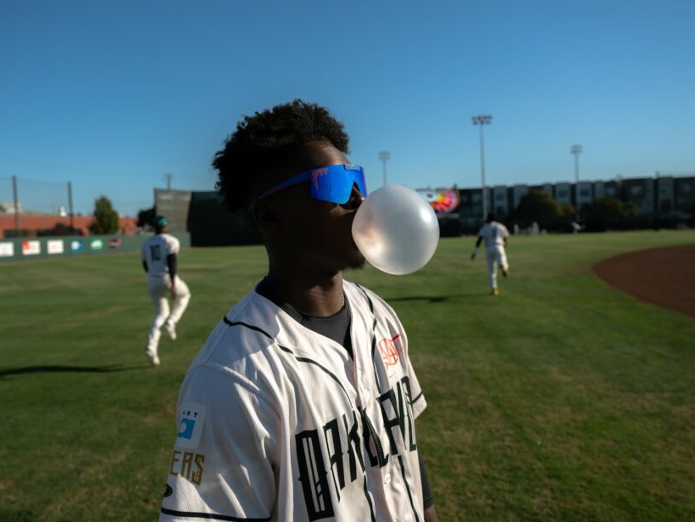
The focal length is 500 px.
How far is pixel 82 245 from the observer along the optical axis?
1622 inches

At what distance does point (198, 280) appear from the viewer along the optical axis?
19.9m

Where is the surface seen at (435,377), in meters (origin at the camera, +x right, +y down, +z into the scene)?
(1.18, 1.57, 6.91)

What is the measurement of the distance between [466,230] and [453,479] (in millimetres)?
72988

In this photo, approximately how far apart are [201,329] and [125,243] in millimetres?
39373

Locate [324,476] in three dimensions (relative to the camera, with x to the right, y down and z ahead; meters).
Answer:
(-0.08, 0.68, 1.60)

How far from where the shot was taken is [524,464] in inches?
175

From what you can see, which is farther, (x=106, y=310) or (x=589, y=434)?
(x=106, y=310)

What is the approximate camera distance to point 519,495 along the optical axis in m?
3.96

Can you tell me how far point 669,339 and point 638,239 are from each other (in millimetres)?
34941

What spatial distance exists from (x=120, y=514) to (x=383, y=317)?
2.92 m

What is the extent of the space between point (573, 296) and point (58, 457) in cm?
1276

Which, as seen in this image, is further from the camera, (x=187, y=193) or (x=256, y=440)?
(x=187, y=193)

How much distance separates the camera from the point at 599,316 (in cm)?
1111

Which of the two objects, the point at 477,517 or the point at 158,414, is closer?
the point at 477,517

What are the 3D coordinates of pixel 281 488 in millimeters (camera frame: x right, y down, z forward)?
(-200, 687, 1518)

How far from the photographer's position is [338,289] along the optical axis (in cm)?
198

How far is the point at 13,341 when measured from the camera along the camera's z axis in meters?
9.78

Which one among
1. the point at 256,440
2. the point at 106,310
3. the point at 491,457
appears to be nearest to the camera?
the point at 256,440

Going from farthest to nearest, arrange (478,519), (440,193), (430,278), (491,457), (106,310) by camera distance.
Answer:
(440,193) → (430,278) → (106,310) → (491,457) → (478,519)

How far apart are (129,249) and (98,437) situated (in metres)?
45.1

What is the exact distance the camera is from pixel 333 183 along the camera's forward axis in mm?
1786

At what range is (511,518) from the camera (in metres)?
3.67
